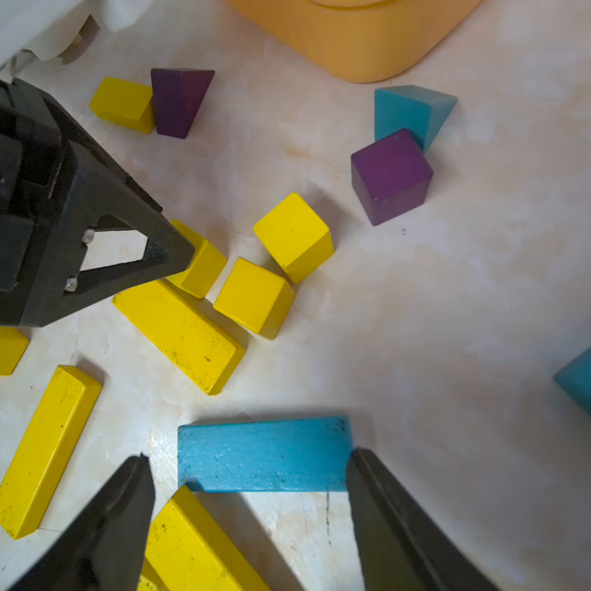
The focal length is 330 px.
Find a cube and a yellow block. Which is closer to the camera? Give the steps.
Cube: at (292, 230), depth ~ 17.2 cm
Yellow block: at (39, 462), depth ~ 20.2 cm
Depths: 17.2 < 20.2
Answer: cube
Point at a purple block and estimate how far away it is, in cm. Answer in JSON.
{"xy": [390, 165], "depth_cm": 16.4}
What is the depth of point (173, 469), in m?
0.190
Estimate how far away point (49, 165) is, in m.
0.119
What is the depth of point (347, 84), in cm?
21.8
